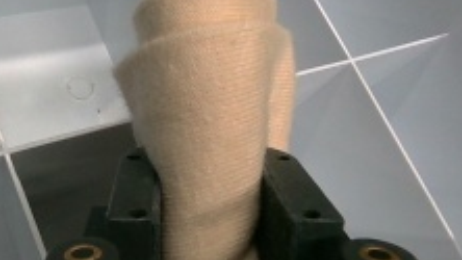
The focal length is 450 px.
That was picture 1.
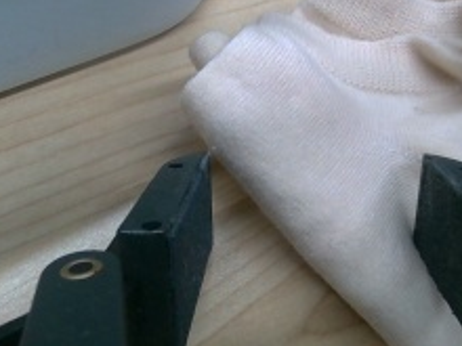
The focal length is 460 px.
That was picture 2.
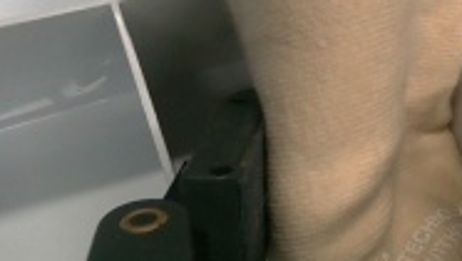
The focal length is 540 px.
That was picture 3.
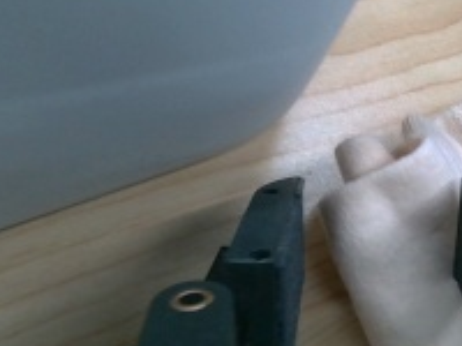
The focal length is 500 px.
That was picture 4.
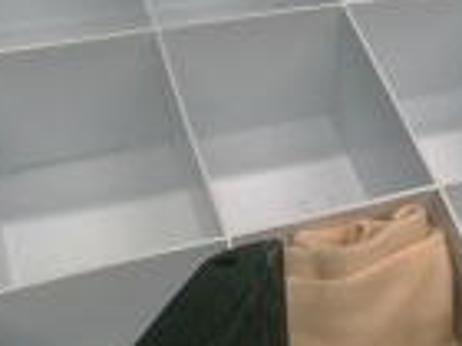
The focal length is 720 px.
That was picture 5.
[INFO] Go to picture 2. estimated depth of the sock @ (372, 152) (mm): 95
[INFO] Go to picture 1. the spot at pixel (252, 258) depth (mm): 93
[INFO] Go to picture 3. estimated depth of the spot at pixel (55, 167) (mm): 145
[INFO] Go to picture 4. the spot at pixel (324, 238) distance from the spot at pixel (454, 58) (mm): 98
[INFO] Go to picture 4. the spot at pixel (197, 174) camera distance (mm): 125
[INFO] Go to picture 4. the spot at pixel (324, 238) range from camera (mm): 107
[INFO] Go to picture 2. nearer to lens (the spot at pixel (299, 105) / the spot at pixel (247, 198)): spot at pixel (299, 105)
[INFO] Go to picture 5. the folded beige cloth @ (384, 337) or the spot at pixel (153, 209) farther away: spot at pixel (153, 209)
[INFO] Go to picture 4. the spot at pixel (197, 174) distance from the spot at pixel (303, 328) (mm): 44
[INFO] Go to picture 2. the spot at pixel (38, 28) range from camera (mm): 107
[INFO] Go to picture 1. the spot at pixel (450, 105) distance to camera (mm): 210
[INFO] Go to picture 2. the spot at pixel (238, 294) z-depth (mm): 107
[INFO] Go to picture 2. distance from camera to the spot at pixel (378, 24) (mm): 109
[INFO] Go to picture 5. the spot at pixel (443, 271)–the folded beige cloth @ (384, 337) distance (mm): 25
